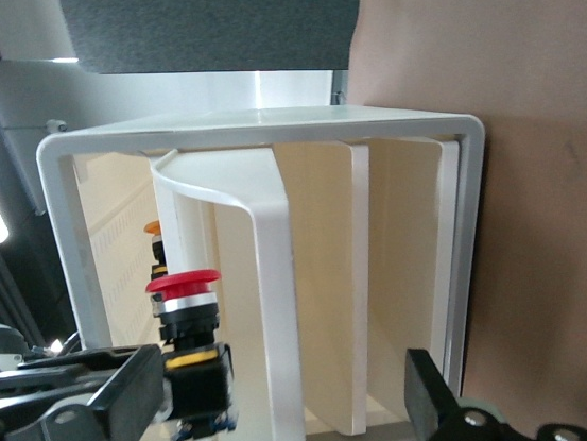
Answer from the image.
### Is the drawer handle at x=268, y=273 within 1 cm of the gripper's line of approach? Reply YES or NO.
NO.

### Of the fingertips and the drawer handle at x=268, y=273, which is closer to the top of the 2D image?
The drawer handle at x=268, y=273.

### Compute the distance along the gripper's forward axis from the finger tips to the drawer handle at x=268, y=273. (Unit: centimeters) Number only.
3.2

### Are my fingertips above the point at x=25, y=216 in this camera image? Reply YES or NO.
NO.

